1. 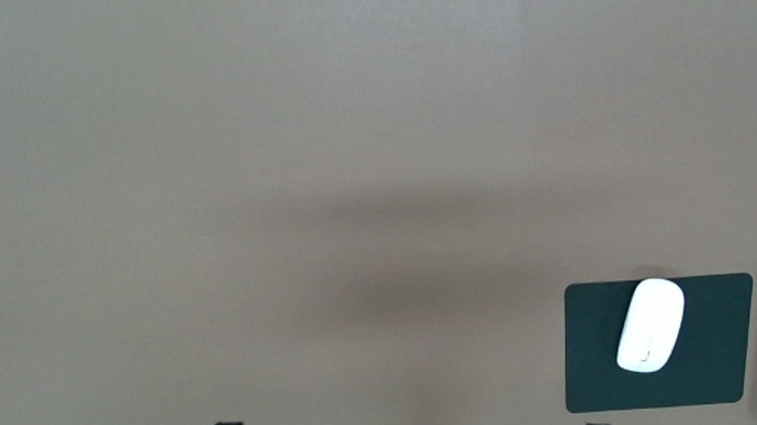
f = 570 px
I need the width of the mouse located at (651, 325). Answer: 6.1 cm
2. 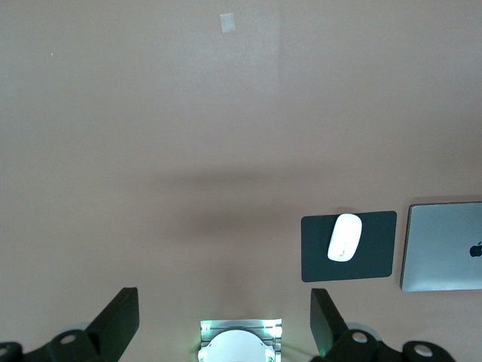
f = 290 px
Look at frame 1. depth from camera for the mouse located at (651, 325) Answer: 62.4 cm
